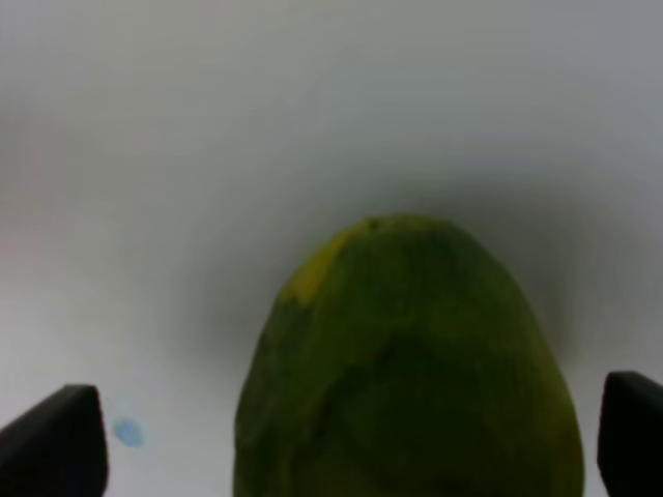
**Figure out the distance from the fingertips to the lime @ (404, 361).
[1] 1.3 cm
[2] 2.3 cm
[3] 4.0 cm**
2

